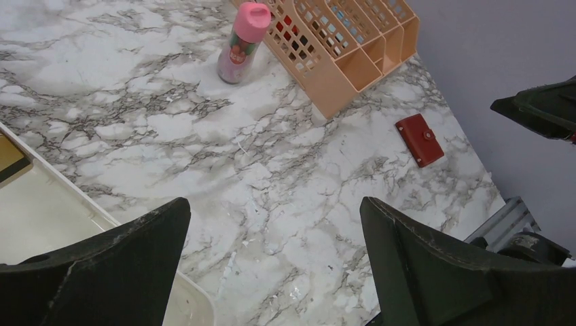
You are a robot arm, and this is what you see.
In a straight line, how far is the white tray near (53,216) from the fingertips (cm)? Just the number.
28.2

